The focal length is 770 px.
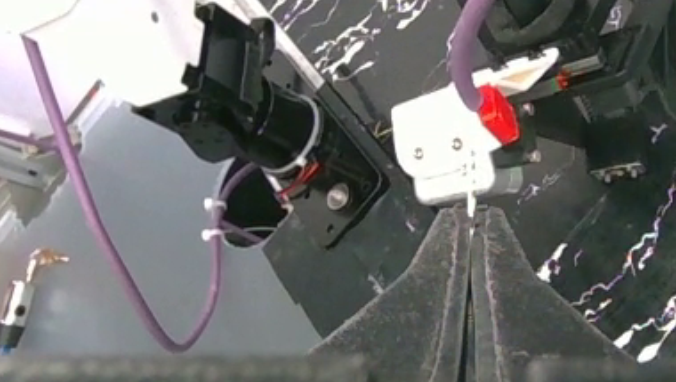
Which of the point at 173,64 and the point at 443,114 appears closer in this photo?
the point at 443,114

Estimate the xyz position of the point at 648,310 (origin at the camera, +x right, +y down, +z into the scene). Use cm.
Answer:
(16.7, 6.5, 40.1)

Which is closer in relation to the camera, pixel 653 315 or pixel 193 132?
pixel 653 315

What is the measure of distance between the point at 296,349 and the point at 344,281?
2.32 inches

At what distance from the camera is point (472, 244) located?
12.0 cm

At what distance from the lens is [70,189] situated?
2.768 ft

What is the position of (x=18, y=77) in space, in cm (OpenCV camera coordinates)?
(-31.5, -11.7, 83.7)

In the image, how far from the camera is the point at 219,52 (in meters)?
0.509

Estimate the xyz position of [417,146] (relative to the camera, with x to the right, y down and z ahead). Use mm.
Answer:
(33, -18, 318)

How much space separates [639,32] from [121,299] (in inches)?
20.90

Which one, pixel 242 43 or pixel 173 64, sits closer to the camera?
pixel 173 64

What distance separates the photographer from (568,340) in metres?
0.082

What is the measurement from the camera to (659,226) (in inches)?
16.09

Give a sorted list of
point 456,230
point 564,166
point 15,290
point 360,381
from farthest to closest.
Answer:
point 15,290, point 564,166, point 456,230, point 360,381

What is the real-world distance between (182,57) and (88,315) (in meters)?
0.350

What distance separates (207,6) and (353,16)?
16.1 cm

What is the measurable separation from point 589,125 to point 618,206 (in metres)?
0.051

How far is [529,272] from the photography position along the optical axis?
0.106m

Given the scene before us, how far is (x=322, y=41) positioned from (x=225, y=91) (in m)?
0.169

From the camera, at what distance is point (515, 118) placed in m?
0.309

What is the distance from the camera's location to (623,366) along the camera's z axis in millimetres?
33

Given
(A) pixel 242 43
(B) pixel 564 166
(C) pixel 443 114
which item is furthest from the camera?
(A) pixel 242 43

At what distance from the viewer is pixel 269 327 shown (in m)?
0.591
